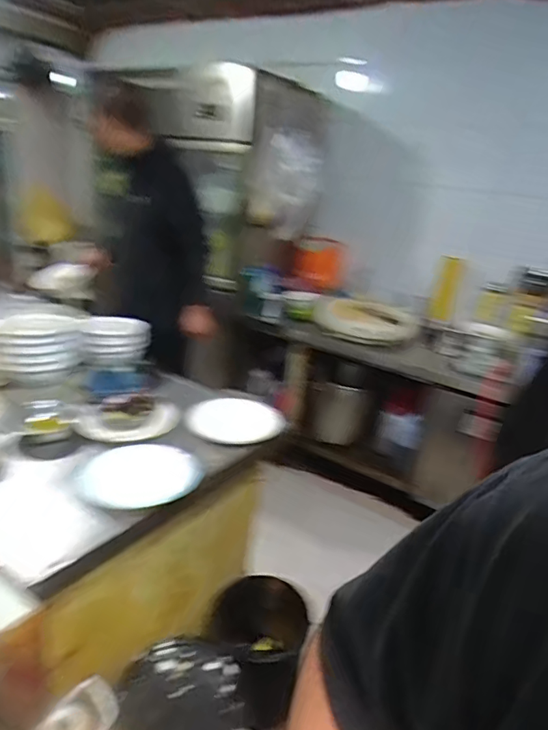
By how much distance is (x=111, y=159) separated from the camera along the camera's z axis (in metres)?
2.37

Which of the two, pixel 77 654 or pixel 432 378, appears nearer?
pixel 77 654

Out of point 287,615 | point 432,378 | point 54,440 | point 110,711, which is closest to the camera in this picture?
point 110,711

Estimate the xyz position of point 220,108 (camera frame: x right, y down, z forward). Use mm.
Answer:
(-259, -1253, 2452)

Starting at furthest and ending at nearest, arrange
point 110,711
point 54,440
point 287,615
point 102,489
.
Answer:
point 287,615
point 54,440
point 102,489
point 110,711

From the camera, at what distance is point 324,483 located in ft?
8.68

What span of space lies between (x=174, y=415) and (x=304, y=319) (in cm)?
125.8

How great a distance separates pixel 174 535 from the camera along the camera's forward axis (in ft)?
4.10

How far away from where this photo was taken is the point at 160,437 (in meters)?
1.36

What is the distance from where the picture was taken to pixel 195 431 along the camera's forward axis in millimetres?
1370

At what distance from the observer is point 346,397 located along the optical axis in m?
2.51

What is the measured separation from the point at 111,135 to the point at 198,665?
2013 mm

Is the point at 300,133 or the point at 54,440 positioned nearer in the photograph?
the point at 54,440

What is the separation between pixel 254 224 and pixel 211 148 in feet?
1.46

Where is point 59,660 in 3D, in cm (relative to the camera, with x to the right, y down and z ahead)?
(-50.2, 69.1, 117.4)

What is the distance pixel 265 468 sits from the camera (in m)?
2.66

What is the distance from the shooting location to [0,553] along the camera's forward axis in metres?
1.02

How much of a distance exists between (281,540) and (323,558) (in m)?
0.19

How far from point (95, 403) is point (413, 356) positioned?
53.78 inches

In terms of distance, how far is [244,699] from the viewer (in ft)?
4.04

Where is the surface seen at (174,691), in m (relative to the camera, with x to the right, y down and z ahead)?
(-0.239, 0.786, 1.207)

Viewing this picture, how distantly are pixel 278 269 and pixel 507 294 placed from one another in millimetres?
1237

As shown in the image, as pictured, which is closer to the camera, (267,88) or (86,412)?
(86,412)
